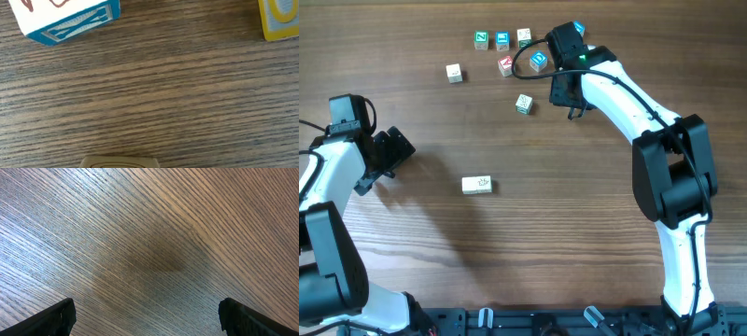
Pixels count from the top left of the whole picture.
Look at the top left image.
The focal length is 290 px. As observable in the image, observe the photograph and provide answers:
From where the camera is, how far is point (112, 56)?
0.115 metres

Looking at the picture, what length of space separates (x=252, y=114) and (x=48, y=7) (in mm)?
87

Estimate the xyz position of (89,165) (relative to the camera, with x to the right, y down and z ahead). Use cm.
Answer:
(-2.1, 2.9, 9.8)

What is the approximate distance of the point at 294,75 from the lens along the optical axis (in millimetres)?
121

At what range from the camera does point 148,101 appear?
0.117m

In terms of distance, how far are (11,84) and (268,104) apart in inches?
4.09

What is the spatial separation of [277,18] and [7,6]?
0.330 ft

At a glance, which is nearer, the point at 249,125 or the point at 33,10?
the point at 33,10

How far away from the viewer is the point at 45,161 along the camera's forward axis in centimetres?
11.4

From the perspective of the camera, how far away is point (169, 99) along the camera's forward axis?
11.8 cm

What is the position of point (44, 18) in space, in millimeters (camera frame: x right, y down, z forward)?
(-31, -19, 84)

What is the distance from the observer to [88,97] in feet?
0.377

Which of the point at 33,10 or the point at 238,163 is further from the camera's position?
the point at 238,163

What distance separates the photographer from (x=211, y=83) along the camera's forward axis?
0.119 metres

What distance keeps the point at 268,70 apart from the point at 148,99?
0.049 m

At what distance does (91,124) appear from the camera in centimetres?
11.5

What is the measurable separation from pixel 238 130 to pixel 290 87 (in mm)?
27

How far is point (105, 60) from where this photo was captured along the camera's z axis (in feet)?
0.378

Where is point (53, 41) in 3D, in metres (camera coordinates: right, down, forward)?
(-0.036, -0.016, 0.107)

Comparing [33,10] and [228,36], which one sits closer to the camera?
[33,10]

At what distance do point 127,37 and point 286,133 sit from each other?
0.076 m
